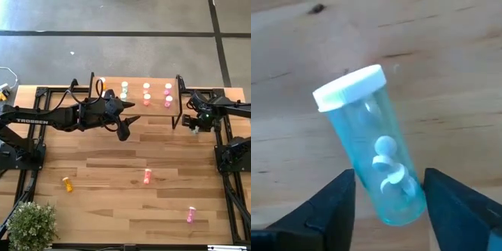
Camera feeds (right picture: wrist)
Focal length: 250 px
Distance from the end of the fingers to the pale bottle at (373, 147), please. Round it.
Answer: That's about 0.02 metres.
